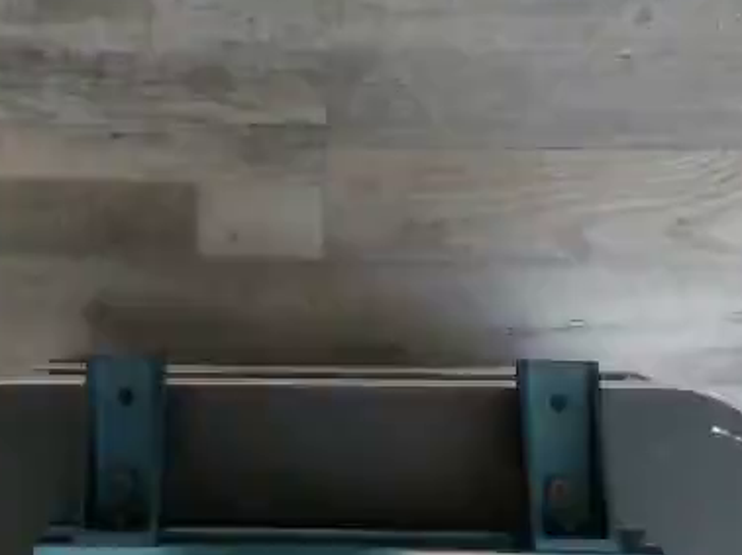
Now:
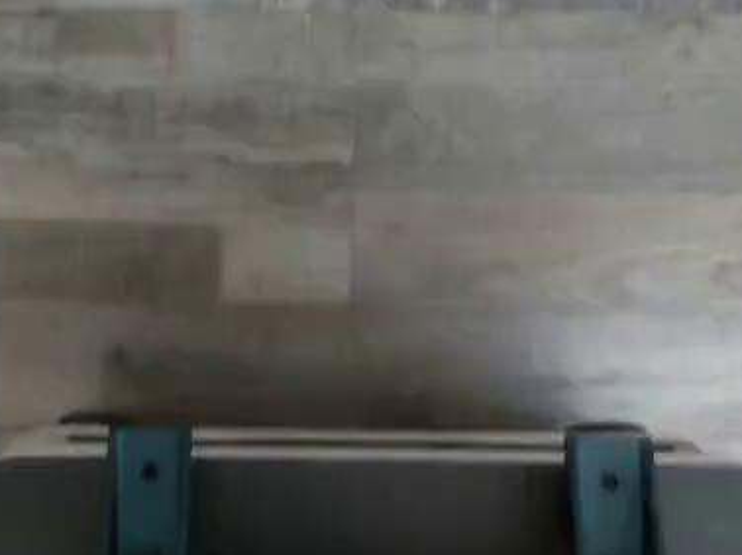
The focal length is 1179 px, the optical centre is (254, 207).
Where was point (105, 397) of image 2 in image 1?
[86, 347]
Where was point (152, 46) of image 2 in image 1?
[131, 10]
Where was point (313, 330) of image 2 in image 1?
[287, 284]
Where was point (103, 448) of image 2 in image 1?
[81, 378]
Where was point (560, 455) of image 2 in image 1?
[513, 381]
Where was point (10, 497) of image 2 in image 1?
out of view
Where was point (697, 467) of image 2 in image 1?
[641, 391]
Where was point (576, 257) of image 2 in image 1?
[539, 213]
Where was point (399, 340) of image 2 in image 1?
[370, 293]
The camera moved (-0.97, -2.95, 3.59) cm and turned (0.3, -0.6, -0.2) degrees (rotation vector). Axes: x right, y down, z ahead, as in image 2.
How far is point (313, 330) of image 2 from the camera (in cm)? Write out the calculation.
Match in image 1: (287, 284)
Lens distortion: small
Corrected for the turn = (287, 284) rotated by (-0.3, 0.6, 0.2) degrees = (299, 290)
Shift in y = 290 − 330 = -40 px
Pixels from centre = 290 − 207 = 83 px
Depth = (focal length × move down − pixels from centre × move ahead) / shift = (1179 × (-2.95) − 83 × 3.59) / (-40) = (-3478.05 − 297.97) / (-40) = -3776.02 / (-40) = 94.4 cm
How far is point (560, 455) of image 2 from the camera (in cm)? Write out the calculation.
Match in image 1: (513, 381)
Lens distortion: small
Corrected for the turn = (513, 381) rotated by (-0.3, 0.6, 0.2) degrees = (526, 389)
Shift in y = 389 − 455 = -66 px
Pixels from centre = 389 − 207 = 182 px
Depth = (focal length × move down − pixels from centre × move ahead) / shift = (1179 × (-2.95) − 182 × 3.59) / (-66) = (-3478.05 − 653.38) / (-66) = -4131.43 / (-66) = 62.6 cm
